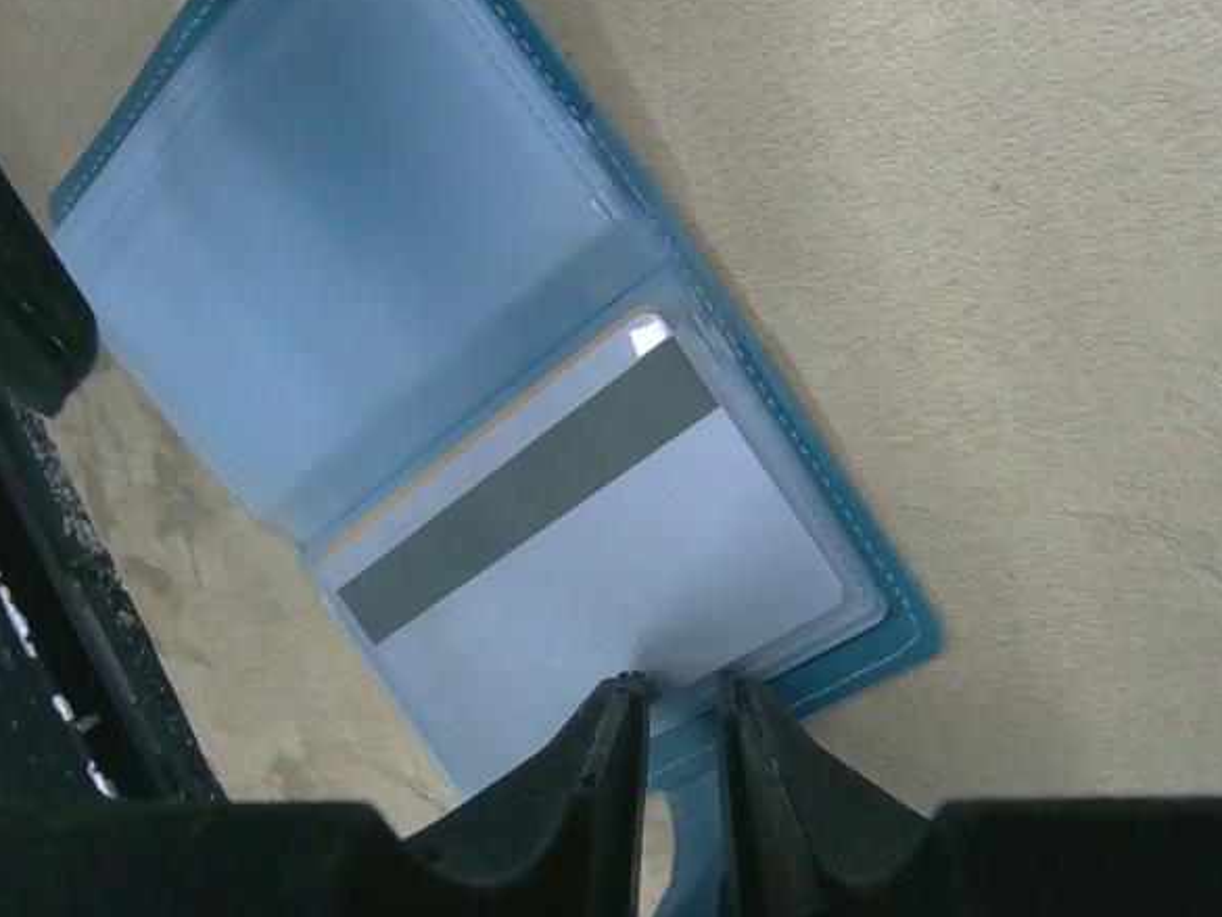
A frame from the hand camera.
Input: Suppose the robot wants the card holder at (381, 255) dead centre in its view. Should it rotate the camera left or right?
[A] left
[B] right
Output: A
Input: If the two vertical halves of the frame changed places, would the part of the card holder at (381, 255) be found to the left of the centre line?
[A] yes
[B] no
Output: B
